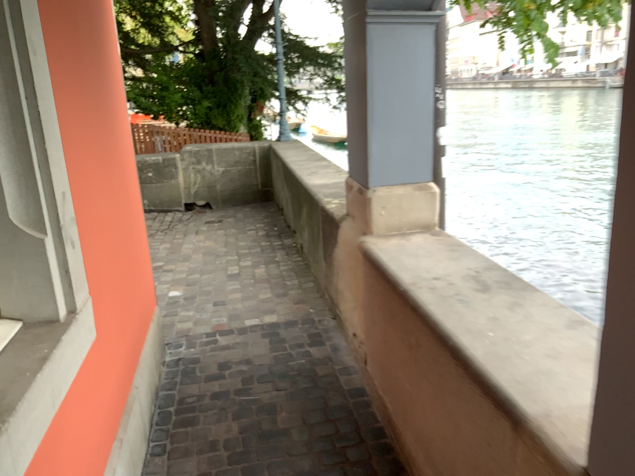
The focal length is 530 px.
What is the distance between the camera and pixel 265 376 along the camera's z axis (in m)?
2.62

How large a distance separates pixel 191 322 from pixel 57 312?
185 centimetres

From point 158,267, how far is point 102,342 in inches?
109

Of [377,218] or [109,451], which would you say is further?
[377,218]

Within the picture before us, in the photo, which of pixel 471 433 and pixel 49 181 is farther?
pixel 49 181

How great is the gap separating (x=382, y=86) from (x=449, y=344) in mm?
1312

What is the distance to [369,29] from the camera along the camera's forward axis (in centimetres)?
226

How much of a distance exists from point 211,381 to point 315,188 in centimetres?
157

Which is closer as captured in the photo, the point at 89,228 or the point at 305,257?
the point at 89,228

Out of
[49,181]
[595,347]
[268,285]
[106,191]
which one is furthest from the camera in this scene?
[268,285]

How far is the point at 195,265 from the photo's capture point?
176 inches

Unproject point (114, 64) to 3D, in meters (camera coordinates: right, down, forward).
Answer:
(-0.88, -0.78, 2.38)

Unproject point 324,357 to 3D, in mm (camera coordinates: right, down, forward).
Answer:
(67, 621, 2785)

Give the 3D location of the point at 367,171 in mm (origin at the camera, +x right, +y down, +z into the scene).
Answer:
(259, -316, 2504)

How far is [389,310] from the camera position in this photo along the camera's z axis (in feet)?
6.25

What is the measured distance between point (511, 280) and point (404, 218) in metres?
0.73

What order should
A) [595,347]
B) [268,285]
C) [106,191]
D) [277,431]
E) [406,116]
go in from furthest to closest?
[268,285], [406,116], [277,431], [106,191], [595,347]

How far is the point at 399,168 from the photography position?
2.48 m

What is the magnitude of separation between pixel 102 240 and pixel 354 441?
1236mm

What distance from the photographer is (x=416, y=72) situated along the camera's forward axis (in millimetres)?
2453

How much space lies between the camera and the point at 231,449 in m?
2.11

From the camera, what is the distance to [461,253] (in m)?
2.16

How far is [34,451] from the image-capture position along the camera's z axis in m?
1.14
